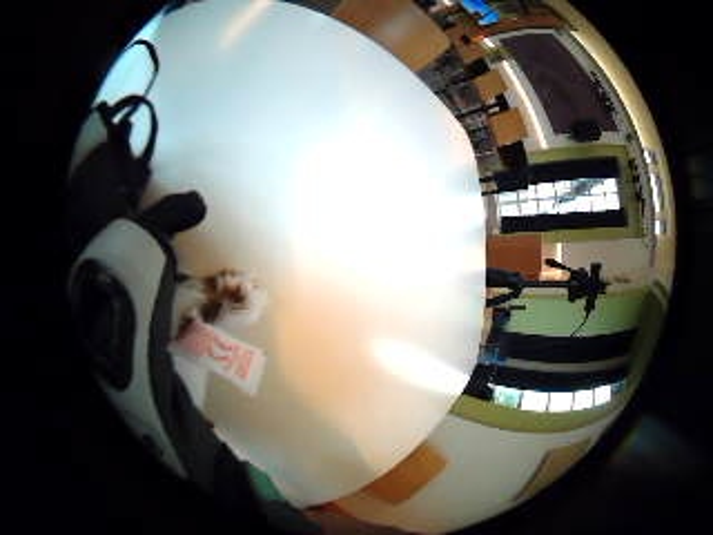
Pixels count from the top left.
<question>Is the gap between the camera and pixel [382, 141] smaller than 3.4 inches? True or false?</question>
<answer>false</answer>
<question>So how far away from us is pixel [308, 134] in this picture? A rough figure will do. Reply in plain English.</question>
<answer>The estimated depth of pixel [308, 134] from the camera is 3 inches.</answer>
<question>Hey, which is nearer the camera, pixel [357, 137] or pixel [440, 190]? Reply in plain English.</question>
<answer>Comparing how far pixel [357, 137] and pixel [440, 190] are from the camera, the nearer is pixel [357, 137].</answer>
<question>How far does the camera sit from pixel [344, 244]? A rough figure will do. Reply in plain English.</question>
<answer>The distance from the camera to pixel [344, 244] is 4 inches.</answer>
